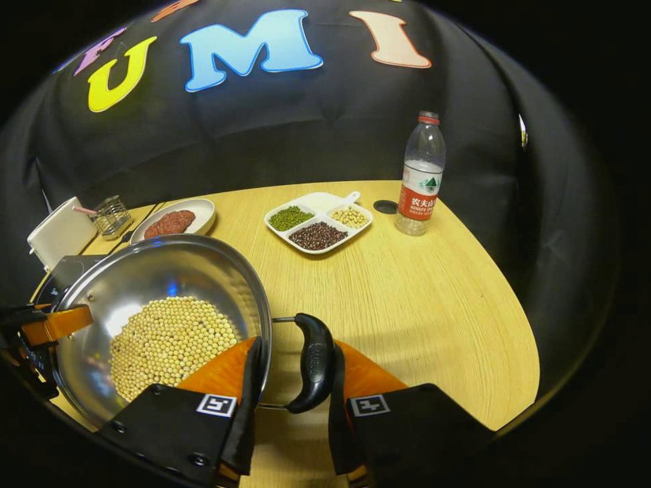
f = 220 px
For the spot at pixel 183,203 versus the spot at pixel 356,308, closer to the camera is the spot at pixel 356,308.
Relative to the camera, the spot at pixel 317,272 sits at a depth of 29.2 centimeters.
Between the spot at pixel 413,165 and the spot at pixel 377,132, the one that lies farther from the camera is the spot at pixel 377,132.
The distance from the camera to the spot at pixel 232,180 is 54.9 centimeters.
